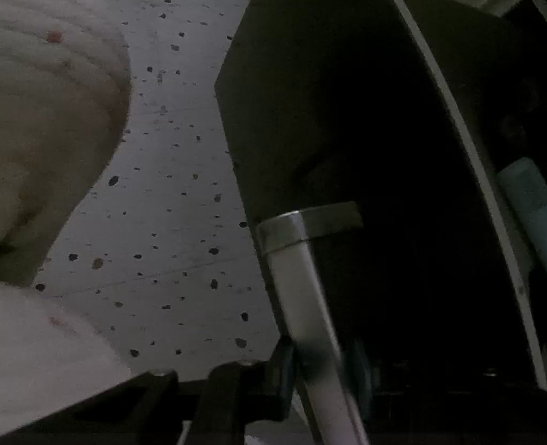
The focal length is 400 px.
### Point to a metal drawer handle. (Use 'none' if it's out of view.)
[310, 292]

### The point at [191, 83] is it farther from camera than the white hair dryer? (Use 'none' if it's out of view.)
none

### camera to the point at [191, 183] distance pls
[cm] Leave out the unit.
71.3

